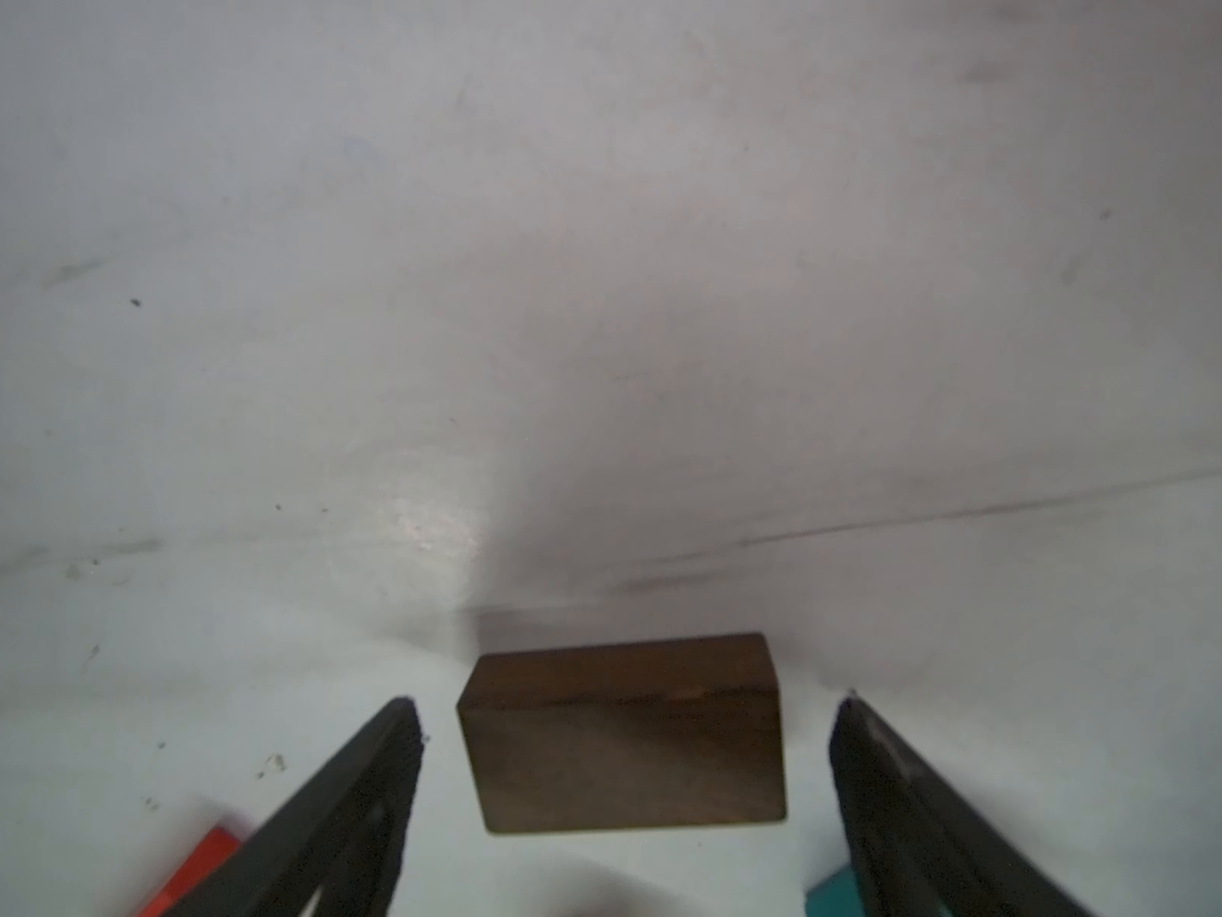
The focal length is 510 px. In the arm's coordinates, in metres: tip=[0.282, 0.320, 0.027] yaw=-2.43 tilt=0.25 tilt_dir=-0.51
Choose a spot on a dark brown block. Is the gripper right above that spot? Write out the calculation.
Dark brown block: pixel (633, 733)
Going straight down, the gripper lands at: (619, 722)
Error right in the image ~ 0.002 m
Error up in the image ~ -0.003 m
Image right, in the arm's axes = (cos(yaw), sin(yaw)) = (cos(-2.43), sin(-2.43)) = (-0.757, -0.653)
Image up, in the arm's axes = (-sin(yaw), cos(yaw)) = (0.653, -0.757)
Move = error right * image right + error up * image up = 0.002 * (-0.757, -0.653) + (-0.003) * (0.653, -0.757) = (-0.003, 0.001) m
Goal = tip + move = (0.282, 0.320) + (-0.003, 0.001) = (0.279, 0.321) m
Length of the move = sqrt((-0.003)**2 + 0.001**2) = 0.003 m
Lined up (within 0.02 m)? 0.003 < 0.02, so yes
